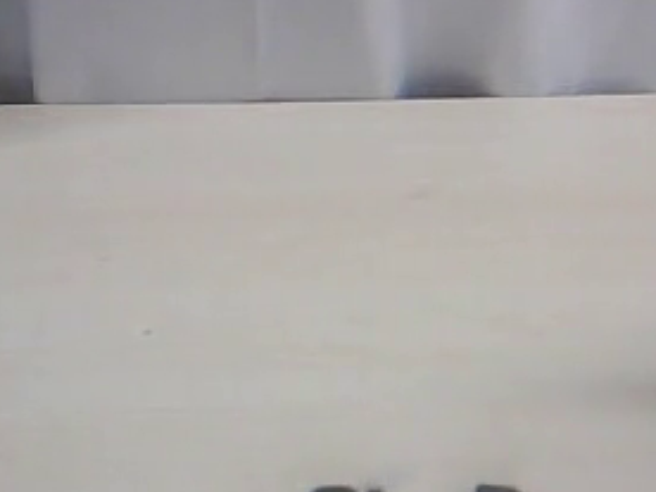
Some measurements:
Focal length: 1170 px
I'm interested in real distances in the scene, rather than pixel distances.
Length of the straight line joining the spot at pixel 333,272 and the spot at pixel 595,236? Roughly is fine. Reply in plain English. Straight-line distance, the spot at pixel 333,272 to the spot at pixel 595,236: 122 millimeters.
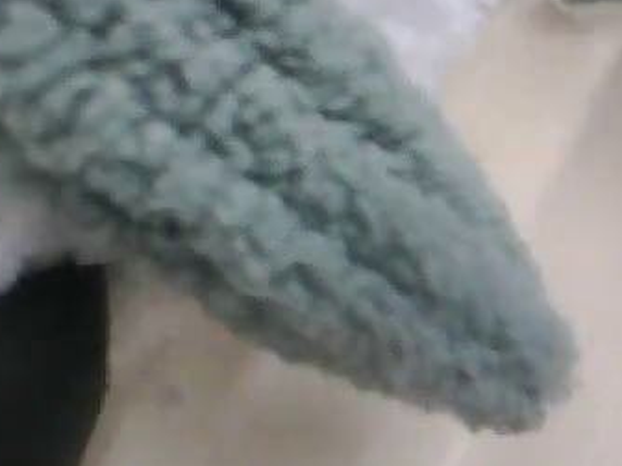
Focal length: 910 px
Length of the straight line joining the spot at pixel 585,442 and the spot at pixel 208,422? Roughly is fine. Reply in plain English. Straight-line distance, the spot at pixel 585,442 to the spot at pixel 208,422: 75 millimeters.
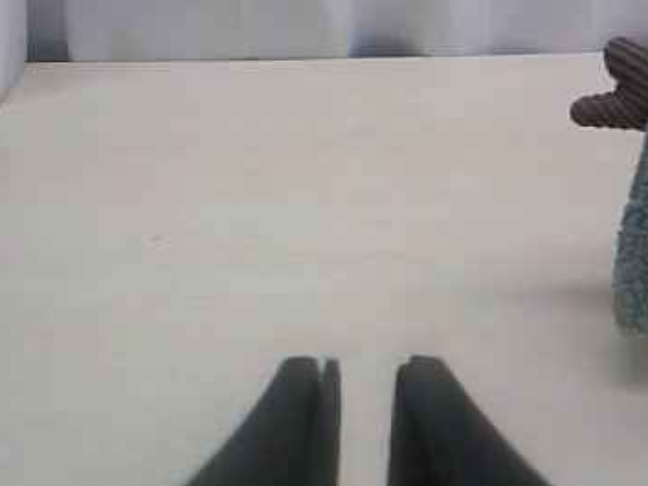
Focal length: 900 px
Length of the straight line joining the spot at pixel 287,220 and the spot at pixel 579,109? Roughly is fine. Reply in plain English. Straight-line distance, the spot at pixel 287,220 to the spot at pixel 579,109: 183 millimeters.
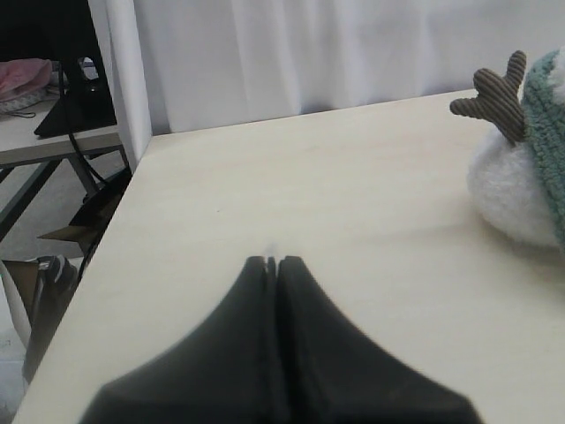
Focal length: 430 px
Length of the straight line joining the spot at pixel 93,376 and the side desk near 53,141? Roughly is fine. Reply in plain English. Straight-line distance, the spot at pixel 93,376 to the side desk near 53,141: 584 millimeters.
